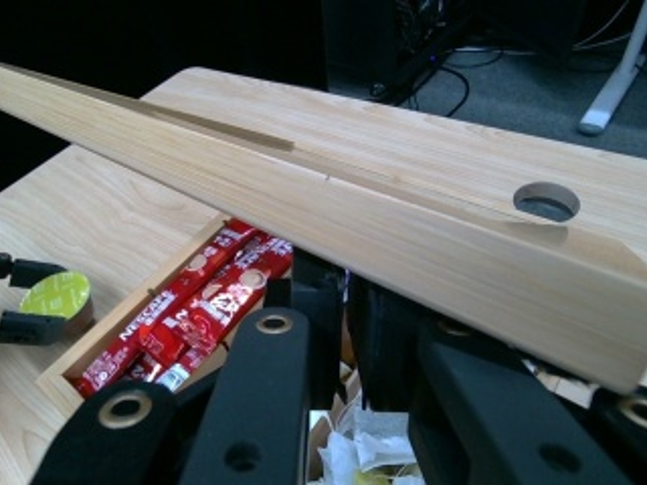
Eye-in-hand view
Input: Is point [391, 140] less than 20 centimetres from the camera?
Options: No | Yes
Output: No
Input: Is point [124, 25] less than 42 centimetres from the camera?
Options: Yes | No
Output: No
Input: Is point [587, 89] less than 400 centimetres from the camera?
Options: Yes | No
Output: Yes
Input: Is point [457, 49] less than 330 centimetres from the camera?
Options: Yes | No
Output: Yes
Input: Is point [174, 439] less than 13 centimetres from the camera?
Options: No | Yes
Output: Yes
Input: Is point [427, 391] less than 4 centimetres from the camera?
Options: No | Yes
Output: No
